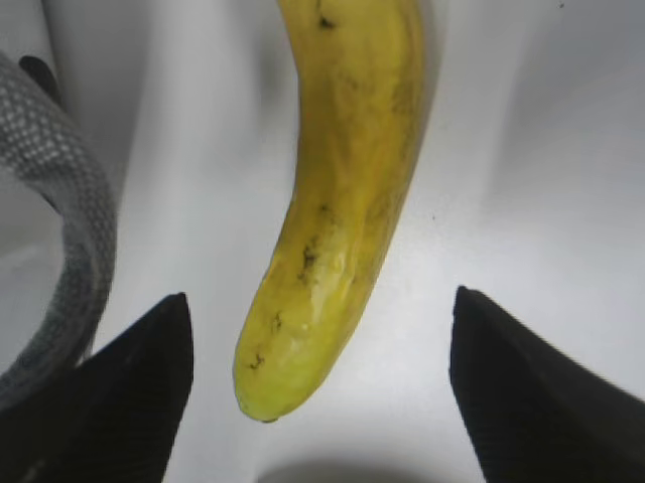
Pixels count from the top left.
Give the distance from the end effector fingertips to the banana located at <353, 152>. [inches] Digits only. 2.0
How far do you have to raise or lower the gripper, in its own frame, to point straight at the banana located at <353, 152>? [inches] up by 1.3
